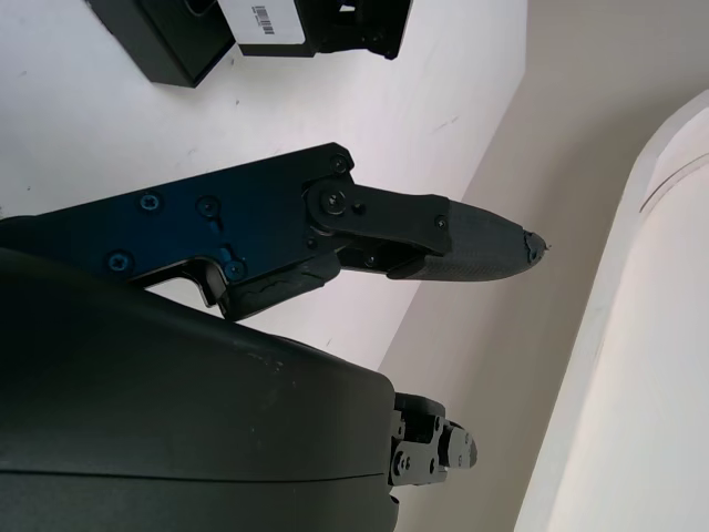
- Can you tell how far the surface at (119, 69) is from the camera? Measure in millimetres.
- 226 millimetres
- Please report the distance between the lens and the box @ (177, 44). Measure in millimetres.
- 207 millimetres
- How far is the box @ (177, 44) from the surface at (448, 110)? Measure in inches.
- 19.3 inches
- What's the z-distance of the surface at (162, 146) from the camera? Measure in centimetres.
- 26.3 centimetres
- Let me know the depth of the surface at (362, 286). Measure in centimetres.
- 58.5 centimetres
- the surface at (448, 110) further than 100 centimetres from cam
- No
